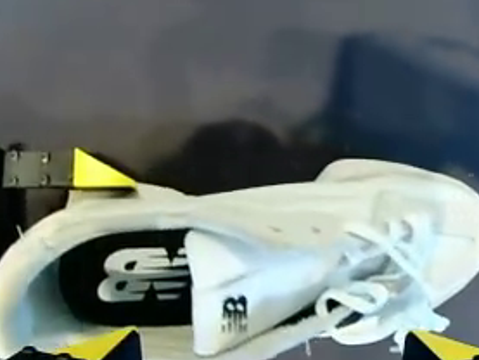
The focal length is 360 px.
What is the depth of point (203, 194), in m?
0.227
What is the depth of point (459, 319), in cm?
27.6
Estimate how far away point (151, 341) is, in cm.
15.9
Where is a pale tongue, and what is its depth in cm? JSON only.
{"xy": [246, 286], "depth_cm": 13.9}
